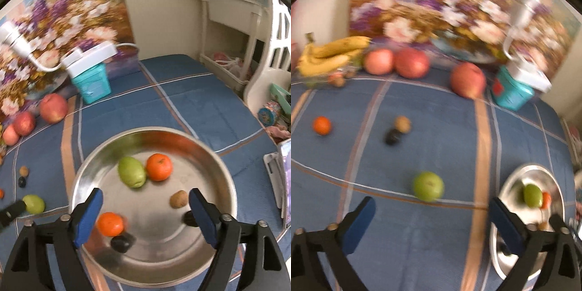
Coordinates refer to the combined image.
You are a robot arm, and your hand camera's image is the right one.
Can you measure the dark plum near x=393, y=136 to the green fruit near x=428, y=186? 9.6 cm
Judging by the image, how wide do you think the green fruit near x=428, y=186 is? 4.0 cm
which is nearer, the dark plum near x=393, y=136 or the teal box near x=512, y=93 The dark plum
whats closer to the camera the green fruit near x=428, y=186 or the kiwi near x=402, y=123 The green fruit
how far apart the kiwi near x=402, y=123 and the teal box near x=512, y=93 25.0 cm
